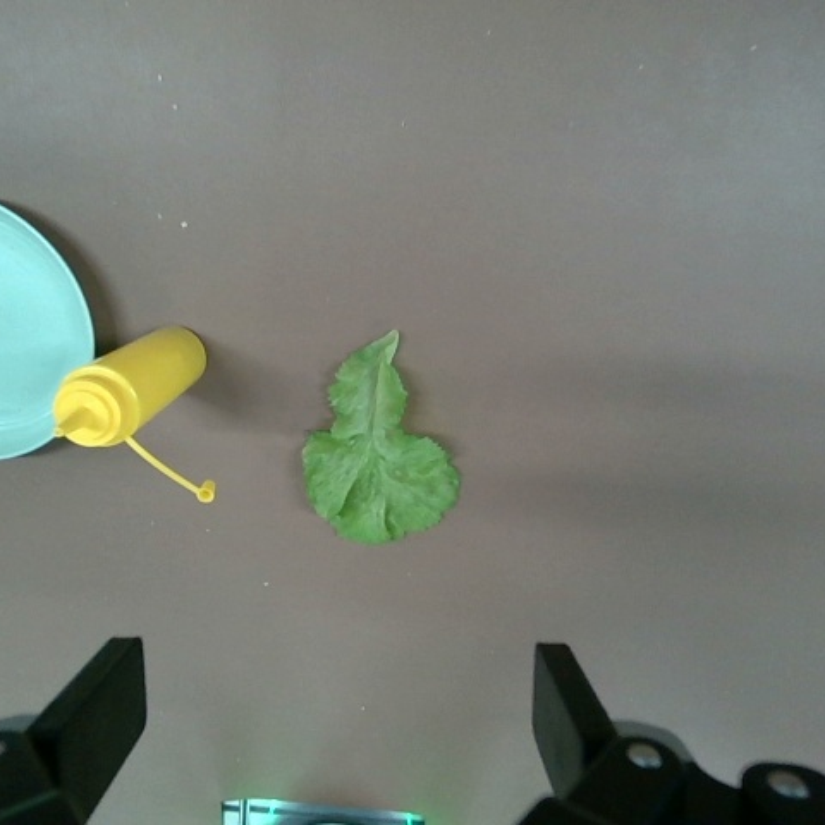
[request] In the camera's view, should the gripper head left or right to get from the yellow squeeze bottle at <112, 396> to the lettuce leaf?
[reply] Right
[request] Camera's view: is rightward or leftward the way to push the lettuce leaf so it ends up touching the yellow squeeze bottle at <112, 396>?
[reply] Leftward
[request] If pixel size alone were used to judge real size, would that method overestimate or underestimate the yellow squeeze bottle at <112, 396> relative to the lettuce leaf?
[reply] Overestimate
